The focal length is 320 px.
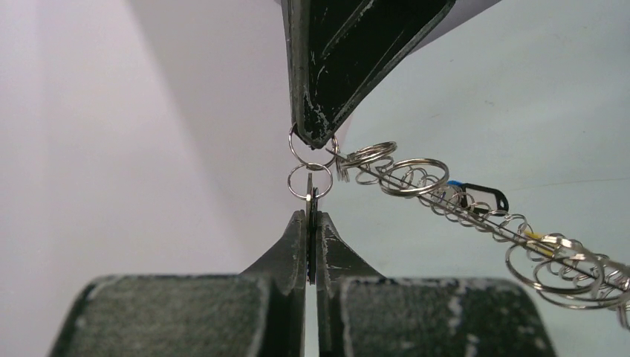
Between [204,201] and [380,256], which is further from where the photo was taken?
[204,201]

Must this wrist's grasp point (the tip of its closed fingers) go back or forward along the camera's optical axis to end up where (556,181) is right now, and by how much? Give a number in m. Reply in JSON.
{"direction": "forward", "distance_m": 0.239}

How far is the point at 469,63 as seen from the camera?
62.2 centimetres

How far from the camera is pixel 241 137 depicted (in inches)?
29.64

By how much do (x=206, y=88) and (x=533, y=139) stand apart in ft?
2.108

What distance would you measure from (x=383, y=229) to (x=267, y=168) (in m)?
0.325

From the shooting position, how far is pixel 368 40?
13.1 cm

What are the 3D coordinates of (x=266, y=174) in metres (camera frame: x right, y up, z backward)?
(-0.123, 0.011, -0.773)

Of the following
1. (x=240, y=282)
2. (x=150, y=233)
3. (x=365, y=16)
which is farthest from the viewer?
(x=150, y=233)

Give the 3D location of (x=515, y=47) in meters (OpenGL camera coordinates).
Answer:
(0.341, 0.225, -0.544)

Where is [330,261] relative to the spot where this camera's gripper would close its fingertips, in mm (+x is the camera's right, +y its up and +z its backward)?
(5, -4, 62)

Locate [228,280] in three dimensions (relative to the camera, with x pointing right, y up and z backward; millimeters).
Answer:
(-10, -11, -35)

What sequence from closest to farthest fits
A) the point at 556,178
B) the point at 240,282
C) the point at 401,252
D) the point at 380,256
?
the point at 240,282 → the point at 556,178 → the point at 401,252 → the point at 380,256

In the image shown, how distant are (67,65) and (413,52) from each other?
2.522 ft

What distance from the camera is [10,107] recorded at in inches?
21.88

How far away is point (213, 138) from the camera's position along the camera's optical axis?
72.0 centimetres

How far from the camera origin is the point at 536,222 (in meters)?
0.384

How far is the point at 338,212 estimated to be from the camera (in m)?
0.751

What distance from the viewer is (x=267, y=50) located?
82.5 centimetres

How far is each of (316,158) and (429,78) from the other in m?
0.336

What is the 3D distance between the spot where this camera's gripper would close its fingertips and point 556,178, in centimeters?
38.1

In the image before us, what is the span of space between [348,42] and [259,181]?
65.2cm

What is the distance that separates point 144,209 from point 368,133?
535 mm

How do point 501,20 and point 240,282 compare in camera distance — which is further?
point 501,20

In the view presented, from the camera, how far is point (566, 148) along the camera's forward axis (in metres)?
0.397

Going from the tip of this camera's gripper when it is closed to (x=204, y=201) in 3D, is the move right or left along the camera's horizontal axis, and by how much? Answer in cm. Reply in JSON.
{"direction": "left", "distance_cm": 24.2}

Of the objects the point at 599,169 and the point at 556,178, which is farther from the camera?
the point at 556,178
